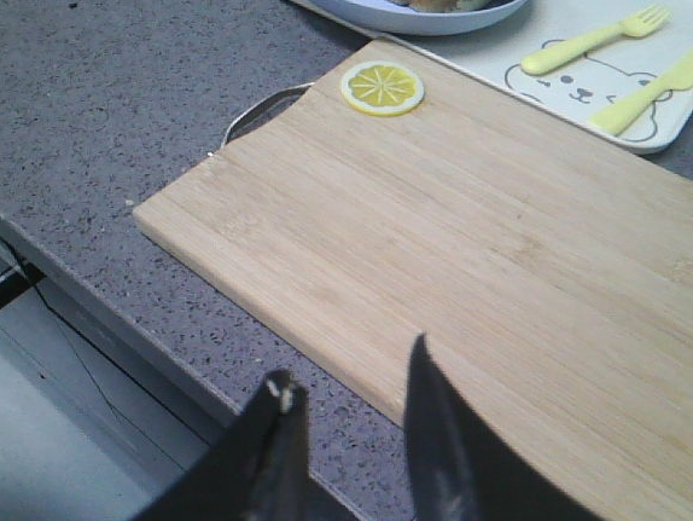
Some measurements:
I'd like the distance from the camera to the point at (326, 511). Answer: roughly 11.2 in
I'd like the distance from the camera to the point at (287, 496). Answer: roughly 3.6 in
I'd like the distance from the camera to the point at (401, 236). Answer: roughly 13.1 in
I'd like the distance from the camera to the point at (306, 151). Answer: roughly 14.6 in
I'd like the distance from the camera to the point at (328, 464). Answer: roughly 10.7 in
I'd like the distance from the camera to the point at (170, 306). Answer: roughly 12.5 in
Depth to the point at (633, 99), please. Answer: roughly 17.1 in
